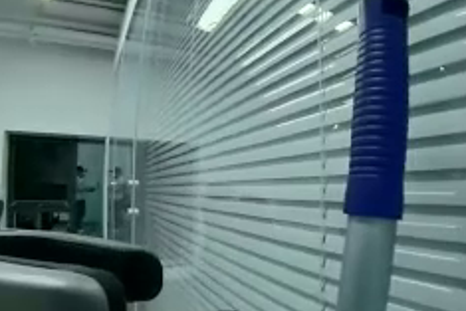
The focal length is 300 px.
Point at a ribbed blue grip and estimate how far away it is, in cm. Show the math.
Pixel: (371, 127)
Edges: (353, 102), (406, 107)
Size in pixels = √((406 - 353)² + (107 - 102)²) = 53 px
Actual size ≈ 2.5 cm
Distance from the camera = focal length × actual size / size in pixels = 300 × 2.5 / 53 = 14.2 cm
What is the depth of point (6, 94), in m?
2.73
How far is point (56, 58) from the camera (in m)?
3.04
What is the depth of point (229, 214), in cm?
42.1
